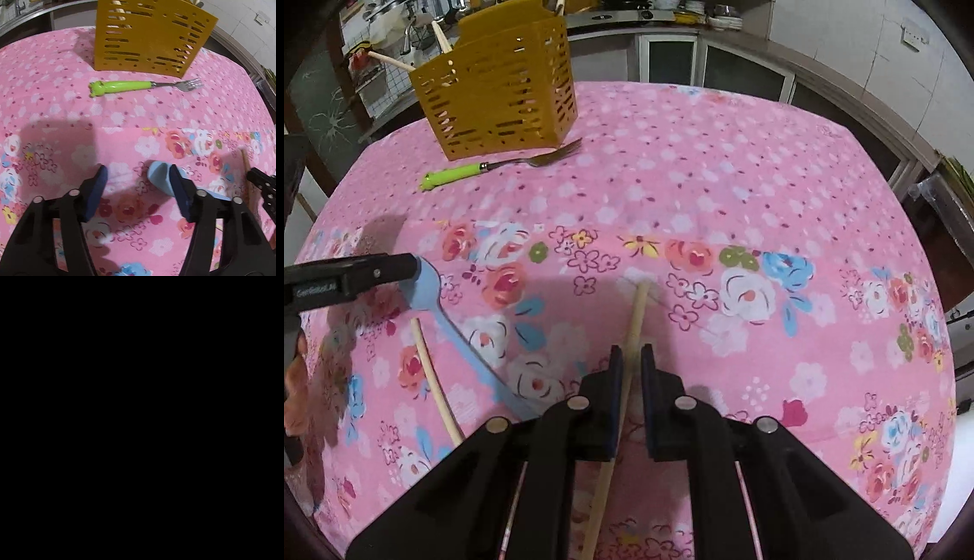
> How far away does the spoon at (457,332) sit from the point where this was shot (meters)?
0.139
> How far away does the wooden chopstick at (638,311) sit from the point where this was shot (meters)?
0.144
> How far away does pixel (766,231) sit from the point where this was shot (meters)?
0.170
> How far away does pixel (589,261) sit from the point where this was shot (meters)?
0.160
